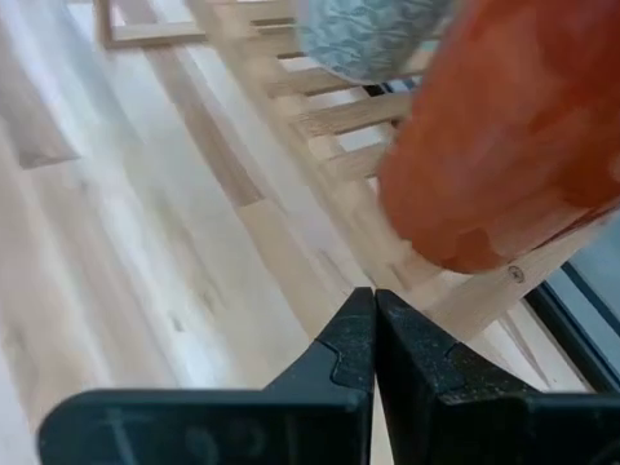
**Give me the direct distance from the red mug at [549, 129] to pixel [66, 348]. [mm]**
298

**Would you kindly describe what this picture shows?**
A black gripper is over a light wooden surface, near a slatted wooden rack with a glossy orange-red object and a textured blue-grey object on or above it.

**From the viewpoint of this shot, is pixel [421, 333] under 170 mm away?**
Yep.

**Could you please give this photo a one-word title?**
Tabletop

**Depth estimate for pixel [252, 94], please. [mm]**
215

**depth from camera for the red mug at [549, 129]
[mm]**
107

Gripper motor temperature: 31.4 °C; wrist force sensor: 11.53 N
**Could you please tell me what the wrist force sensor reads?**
The wrist force sensor reads 11.53 N.

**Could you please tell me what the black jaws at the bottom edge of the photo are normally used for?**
Gripping and picking up objects

